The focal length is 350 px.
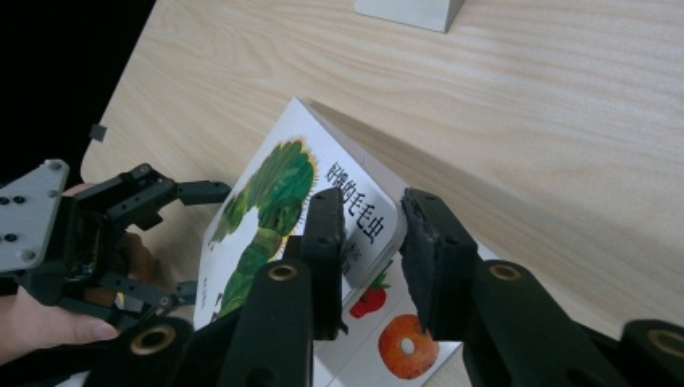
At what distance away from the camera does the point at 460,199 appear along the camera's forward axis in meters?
0.185

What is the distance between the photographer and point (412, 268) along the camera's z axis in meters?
0.090

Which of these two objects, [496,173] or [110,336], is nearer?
[496,173]

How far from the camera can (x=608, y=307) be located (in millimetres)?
143

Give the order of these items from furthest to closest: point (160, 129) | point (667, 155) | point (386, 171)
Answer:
point (160, 129) → point (386, 171) → point (667, 155)

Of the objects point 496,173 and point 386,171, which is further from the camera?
point 386,171

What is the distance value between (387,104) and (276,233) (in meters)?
0.110

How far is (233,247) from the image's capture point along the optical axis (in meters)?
0.210

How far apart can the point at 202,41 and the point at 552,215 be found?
14.21 inches

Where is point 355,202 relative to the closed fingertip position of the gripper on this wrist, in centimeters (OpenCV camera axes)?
(-0.4, -0.3, 1.1)

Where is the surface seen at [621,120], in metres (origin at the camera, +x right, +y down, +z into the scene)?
(0.123, -0.032, 0.153)

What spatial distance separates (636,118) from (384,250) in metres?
0.137

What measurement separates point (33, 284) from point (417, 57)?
0.873 ft

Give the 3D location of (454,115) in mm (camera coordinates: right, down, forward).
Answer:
(63, -44, 197)

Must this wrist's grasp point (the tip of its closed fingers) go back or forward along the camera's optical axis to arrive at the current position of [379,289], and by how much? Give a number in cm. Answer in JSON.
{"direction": "forward", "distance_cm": 7.9}

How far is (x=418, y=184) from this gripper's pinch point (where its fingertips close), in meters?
0.096

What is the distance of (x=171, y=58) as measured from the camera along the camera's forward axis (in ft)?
1.304

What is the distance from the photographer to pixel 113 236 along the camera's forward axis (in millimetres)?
246

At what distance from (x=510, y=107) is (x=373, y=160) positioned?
0.080m

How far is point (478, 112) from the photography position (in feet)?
0.623

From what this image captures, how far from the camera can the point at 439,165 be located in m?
0.196

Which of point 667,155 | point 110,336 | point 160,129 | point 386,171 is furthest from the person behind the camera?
point 160,129

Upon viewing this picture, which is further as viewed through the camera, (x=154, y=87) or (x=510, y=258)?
(x=154, y=87)

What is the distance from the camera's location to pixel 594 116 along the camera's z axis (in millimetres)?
159

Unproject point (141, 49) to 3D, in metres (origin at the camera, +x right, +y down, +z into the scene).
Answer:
(-0.258, -0.185, 0.448)

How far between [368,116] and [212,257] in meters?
0.138

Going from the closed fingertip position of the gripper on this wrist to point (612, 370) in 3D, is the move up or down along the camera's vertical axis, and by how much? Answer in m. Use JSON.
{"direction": "down", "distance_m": 0.017}
